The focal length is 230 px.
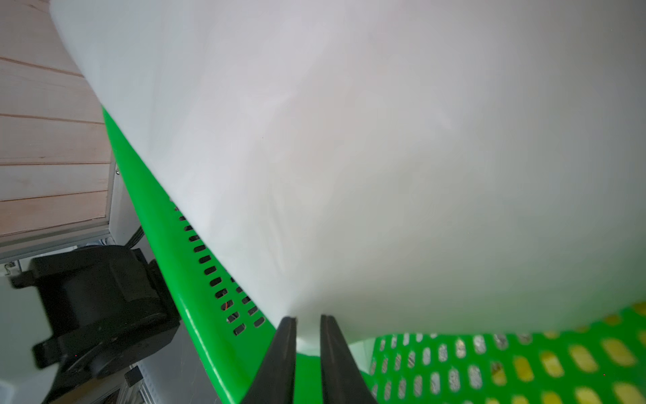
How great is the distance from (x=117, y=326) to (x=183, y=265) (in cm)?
4.1

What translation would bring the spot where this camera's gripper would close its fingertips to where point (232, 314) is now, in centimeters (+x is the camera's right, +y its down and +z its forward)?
(-5.3, 1.8, 5.1)

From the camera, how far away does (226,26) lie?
0.086 m

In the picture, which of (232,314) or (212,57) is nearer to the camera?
(212,57)

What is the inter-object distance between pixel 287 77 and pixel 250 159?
33 millimetres

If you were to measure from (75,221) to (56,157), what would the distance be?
5.84 inches

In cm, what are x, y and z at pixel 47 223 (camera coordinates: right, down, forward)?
(-47.3, 3.9, 40.1)

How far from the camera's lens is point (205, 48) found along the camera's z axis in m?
0.090

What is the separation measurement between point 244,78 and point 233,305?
12.5 centimetres

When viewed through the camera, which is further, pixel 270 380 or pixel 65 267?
pixel 65 267

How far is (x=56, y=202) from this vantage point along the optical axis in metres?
0.391

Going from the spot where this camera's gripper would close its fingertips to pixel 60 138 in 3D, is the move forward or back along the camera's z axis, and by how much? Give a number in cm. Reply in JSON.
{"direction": "forward", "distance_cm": 24.1}

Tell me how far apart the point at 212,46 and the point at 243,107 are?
25mm

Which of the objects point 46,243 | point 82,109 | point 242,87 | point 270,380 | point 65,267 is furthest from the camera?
point 46,243

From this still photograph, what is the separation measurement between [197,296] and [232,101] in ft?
0.376

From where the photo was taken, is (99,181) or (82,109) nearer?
(82,109)

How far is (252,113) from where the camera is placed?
8.8cm

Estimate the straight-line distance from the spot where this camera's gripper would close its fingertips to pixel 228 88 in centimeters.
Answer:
9.8

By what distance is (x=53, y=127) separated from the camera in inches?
12.72

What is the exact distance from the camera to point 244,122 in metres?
0.090

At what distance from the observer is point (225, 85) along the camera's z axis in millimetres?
90

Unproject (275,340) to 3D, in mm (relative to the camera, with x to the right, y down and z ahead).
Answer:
(-14, 46, 80)

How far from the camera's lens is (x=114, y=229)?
1.505ft

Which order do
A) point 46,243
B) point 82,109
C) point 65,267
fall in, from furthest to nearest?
point 46,243 > point 82,109 > point 65,267

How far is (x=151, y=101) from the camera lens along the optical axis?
10.4 centimetres

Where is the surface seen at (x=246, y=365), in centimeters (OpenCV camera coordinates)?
(-4.0, 9.1, 13.3)
